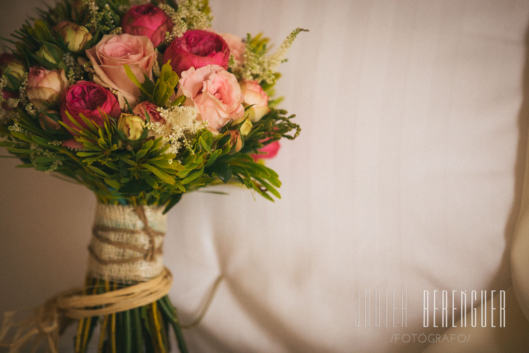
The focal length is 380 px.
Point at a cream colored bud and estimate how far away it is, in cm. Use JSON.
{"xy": [73, 35], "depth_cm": 33.3}
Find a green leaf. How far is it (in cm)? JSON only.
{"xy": [135, 79], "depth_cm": 31.0}
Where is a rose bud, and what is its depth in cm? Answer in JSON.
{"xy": [120, 57], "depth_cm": 32.1}
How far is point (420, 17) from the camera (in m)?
0.43
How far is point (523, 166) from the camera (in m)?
0.39
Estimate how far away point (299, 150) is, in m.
0.48
